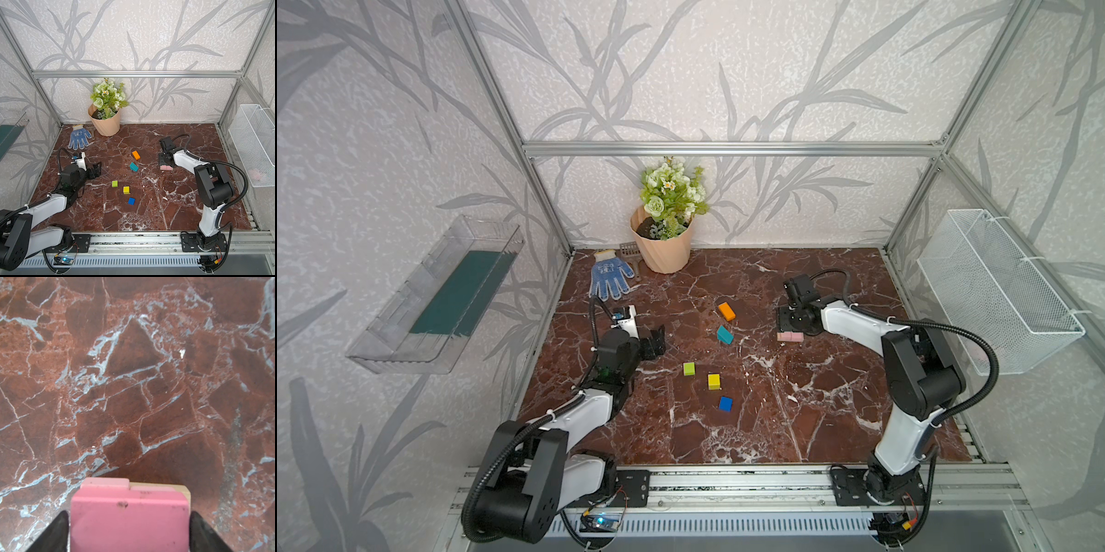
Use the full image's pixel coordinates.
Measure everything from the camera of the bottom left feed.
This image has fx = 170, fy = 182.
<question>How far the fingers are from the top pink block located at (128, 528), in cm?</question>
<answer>about 0.7 centimeters</answer>
